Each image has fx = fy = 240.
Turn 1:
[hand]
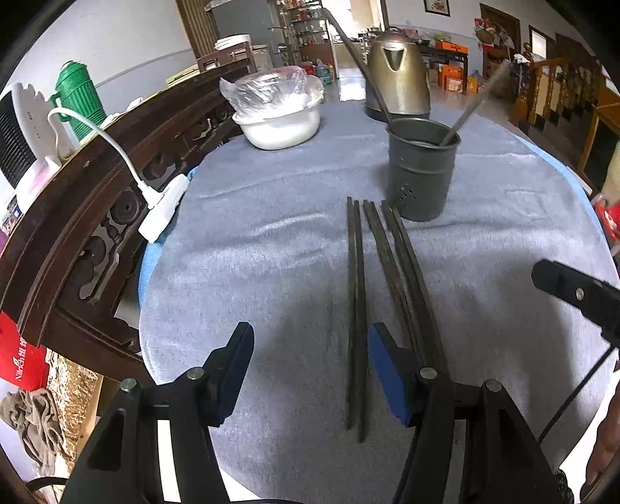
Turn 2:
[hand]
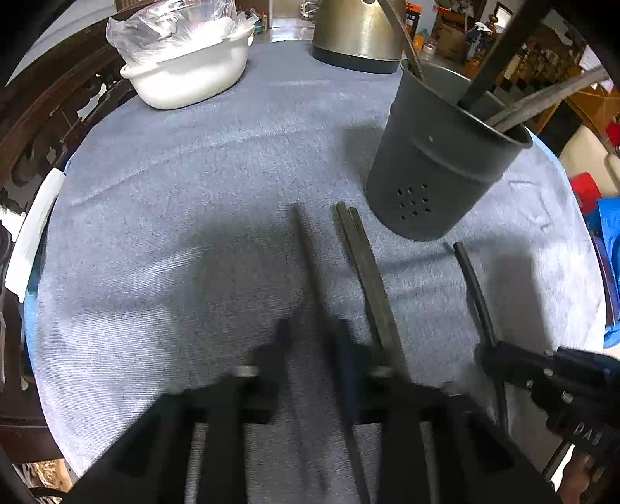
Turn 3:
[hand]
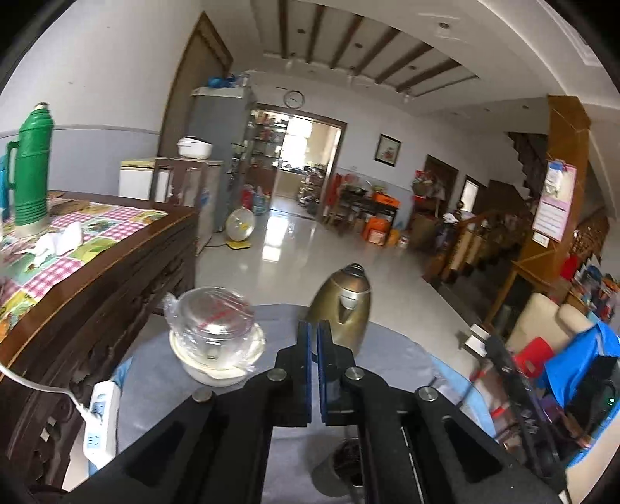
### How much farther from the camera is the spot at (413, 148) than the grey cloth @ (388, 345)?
Around 3.466 m.

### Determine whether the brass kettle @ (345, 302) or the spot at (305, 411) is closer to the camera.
The spot at (305, 411).

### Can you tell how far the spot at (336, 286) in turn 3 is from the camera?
Around 0.491 m.

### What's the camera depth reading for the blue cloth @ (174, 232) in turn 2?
Around 0.149 m.

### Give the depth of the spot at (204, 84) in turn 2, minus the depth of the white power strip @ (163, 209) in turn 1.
-0.115 m.

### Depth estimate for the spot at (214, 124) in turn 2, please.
Around 0.200 m.

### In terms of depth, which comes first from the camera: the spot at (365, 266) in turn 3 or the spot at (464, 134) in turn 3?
The spot at (365, 266) in turn 3.

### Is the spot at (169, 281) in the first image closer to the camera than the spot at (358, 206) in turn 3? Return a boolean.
True

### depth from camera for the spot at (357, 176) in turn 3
Around 4.271 m.

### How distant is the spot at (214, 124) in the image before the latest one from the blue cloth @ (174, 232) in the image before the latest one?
Around 0.132 m.

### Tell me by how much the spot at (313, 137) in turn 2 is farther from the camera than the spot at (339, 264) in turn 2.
Around 0.047 m.

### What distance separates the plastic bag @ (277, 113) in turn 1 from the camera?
Around 0.341 m.

